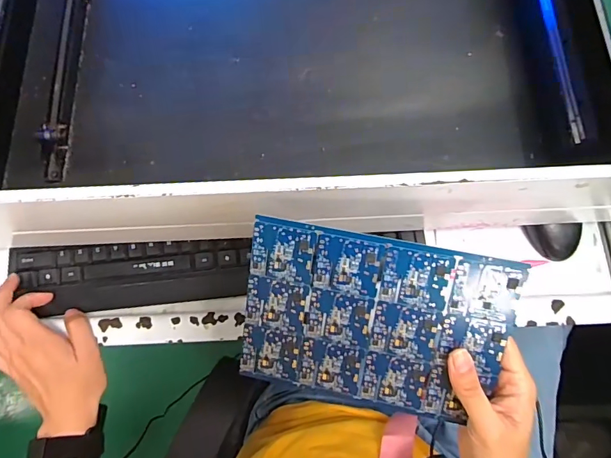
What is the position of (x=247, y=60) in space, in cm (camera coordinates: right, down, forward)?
(-5.7, -16.7, 41.6)

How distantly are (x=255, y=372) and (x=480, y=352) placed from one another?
0.173 metres

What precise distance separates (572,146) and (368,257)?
204 millimetres

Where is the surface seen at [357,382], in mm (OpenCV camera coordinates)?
(40, 118, 327)

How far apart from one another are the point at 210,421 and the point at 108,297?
173 millimetres

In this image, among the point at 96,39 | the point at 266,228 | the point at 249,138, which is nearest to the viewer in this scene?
the point at 266,228

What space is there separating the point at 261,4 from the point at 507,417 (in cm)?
47.0

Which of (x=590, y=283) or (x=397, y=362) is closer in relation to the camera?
(x=397, y=362)

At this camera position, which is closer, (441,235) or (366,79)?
(366,79)

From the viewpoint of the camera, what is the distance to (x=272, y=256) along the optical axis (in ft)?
1.026

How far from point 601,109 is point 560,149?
4.2cm

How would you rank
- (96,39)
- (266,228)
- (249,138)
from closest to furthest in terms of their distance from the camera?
1. (266,228)
2. (249,138)
3. (96,39)

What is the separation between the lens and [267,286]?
321 millimetres

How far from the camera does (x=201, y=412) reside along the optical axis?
472mm

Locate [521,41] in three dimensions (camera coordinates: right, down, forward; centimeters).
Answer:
(21.1, -18.2, 40.0)

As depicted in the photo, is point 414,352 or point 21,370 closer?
point 414,352

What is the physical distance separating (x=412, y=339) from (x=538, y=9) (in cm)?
32.5

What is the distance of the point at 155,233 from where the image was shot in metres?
0.456

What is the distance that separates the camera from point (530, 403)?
0.292 meters

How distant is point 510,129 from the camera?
0.385 m

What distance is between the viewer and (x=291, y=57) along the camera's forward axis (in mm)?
413

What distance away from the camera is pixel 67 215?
456 mm

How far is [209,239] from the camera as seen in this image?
45.4cm
